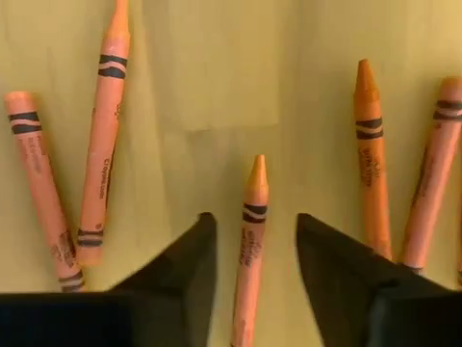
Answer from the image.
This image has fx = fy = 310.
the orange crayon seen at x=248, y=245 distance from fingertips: 11 millimetres
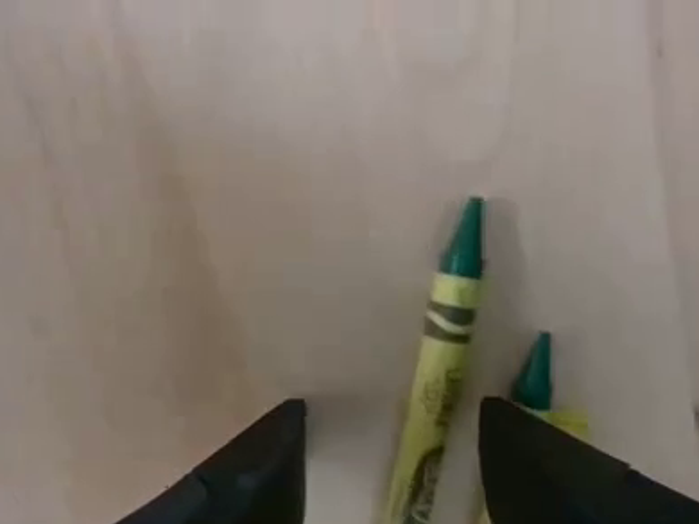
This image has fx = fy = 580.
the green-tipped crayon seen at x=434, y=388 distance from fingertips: 11 millimetres
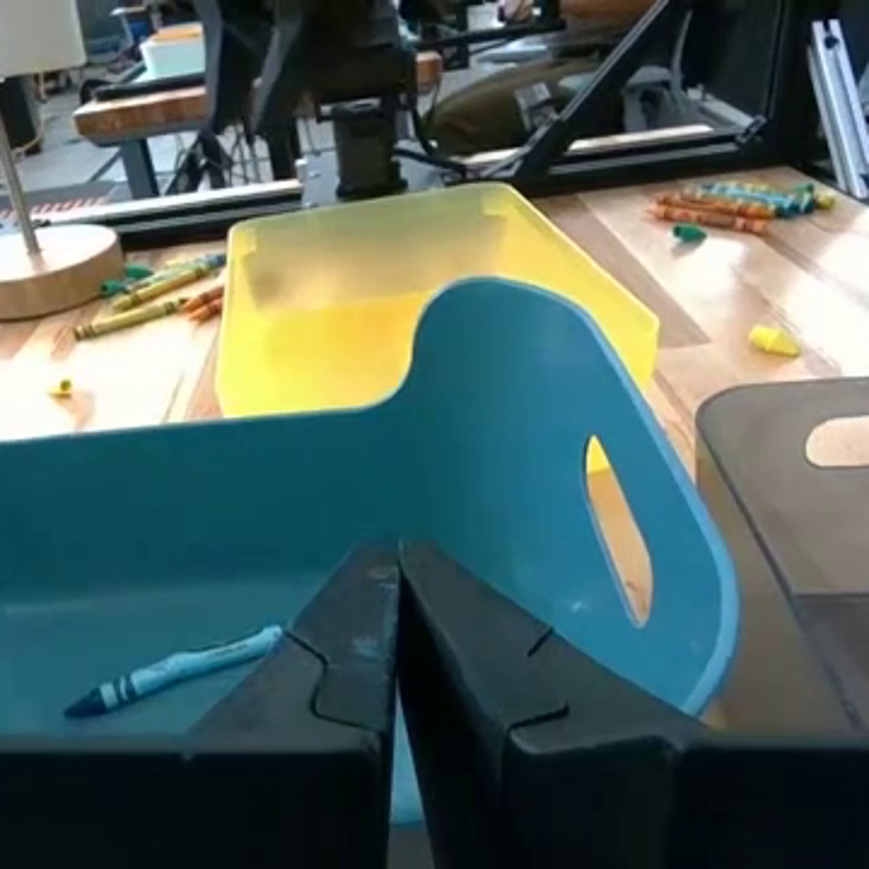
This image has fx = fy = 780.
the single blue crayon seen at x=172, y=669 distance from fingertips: 196 millimetres
